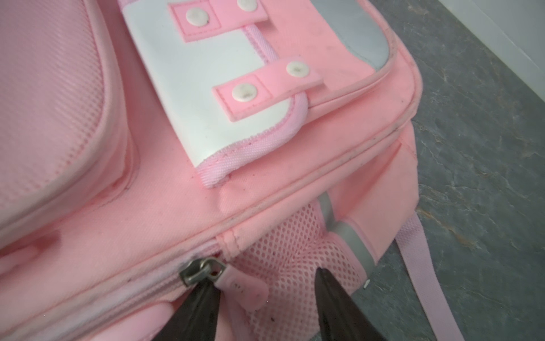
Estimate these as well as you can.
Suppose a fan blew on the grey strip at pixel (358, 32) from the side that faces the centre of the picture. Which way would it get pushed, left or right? right
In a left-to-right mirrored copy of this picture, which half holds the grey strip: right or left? left
